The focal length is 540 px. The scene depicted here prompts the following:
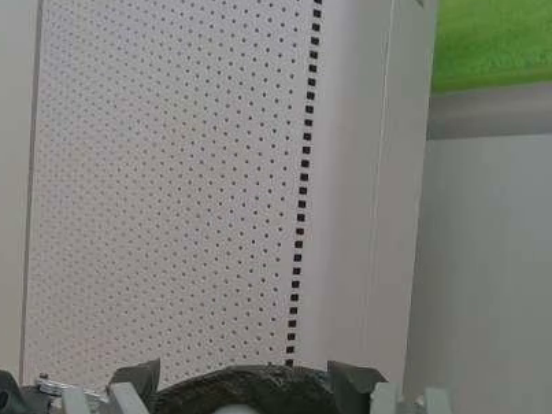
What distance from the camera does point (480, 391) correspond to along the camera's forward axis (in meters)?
0.959

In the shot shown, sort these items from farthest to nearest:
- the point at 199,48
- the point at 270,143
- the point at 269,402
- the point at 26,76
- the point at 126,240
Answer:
the point at 26,76 → the point at 126,240 → the point at 199,48 → the point at 270,143 → the point at 269,402

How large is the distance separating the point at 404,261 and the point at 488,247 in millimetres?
300

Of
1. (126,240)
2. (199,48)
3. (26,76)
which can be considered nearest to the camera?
(199,48)

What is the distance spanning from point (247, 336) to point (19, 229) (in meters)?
0.551

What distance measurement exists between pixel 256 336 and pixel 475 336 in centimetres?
54.4

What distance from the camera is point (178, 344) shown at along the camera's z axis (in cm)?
64.7

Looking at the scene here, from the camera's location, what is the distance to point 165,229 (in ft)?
2.206

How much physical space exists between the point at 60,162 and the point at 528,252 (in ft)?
2.537

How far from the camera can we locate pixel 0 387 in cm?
28.0

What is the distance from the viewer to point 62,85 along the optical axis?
2.671 ft

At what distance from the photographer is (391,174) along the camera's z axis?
684 mm

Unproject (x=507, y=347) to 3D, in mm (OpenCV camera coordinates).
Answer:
(392, 241, 939)

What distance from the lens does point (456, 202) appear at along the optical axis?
3.308 feet

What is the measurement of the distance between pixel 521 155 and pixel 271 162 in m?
0.551

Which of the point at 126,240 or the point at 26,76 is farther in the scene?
the point at 26,76

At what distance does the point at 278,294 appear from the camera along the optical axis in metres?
0.573

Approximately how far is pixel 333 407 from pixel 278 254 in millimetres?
289

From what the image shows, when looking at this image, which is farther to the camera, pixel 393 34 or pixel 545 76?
pixel 545 76

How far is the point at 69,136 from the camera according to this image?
0.797 meters

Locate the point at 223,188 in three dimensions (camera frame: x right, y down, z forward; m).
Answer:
(-0.061, -0.021, 0.623)

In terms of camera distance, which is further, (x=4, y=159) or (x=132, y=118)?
(x=4, y=159)

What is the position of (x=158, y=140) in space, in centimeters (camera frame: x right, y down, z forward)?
(-15.2, -8.5, 68.7)
